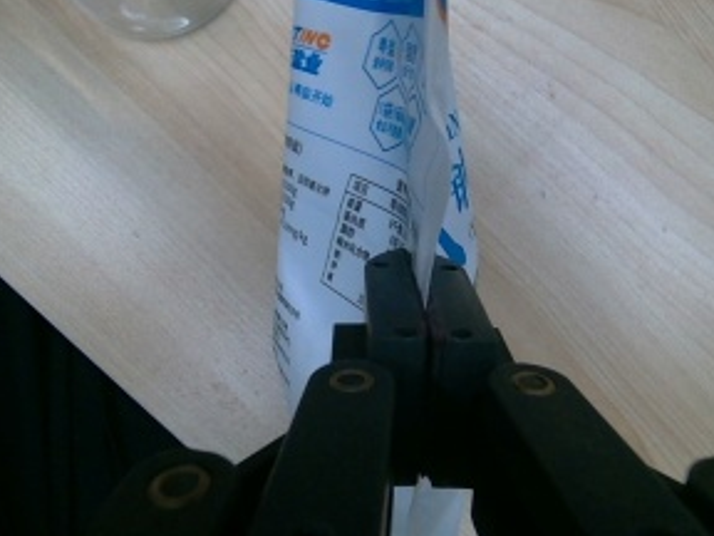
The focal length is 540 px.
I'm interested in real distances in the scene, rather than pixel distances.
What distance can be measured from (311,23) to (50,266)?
0.531ft

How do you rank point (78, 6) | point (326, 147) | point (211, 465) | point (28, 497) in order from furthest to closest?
1. point (28, 497)
2. point (78, 6)
3. point (326, 147)
4. point (211, 465)

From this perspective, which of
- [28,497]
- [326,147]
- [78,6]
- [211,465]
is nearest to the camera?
[211,465]

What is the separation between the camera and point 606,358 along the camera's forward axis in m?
0.227

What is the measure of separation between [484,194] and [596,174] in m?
0.048

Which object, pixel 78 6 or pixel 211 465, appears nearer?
pixel 211 465

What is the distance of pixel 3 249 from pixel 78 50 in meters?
0.088

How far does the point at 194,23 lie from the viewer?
22.3 cm

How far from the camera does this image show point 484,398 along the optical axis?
2.97 inches

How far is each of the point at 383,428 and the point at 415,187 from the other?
0.216 feet

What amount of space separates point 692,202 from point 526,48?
9.6 centimetres

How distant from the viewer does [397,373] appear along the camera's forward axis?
3.21 inches

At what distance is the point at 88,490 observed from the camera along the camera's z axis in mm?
288

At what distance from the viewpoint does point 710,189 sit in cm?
22.5

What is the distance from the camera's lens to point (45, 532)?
286 mm

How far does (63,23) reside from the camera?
8.80 inches

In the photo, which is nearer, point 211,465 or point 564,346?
point 211,465

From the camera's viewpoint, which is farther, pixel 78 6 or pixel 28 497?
pixel 28 497

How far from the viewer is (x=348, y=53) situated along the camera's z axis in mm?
128

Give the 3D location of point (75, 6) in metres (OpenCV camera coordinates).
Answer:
(-0.115, -0.107, 0.223)

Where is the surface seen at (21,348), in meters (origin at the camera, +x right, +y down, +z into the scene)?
(-0.178, 0.043, 0.287)

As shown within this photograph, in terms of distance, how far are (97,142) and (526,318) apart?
0.193m

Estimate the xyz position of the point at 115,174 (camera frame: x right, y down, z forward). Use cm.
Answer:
(-10.0, -3.8, 22.5)
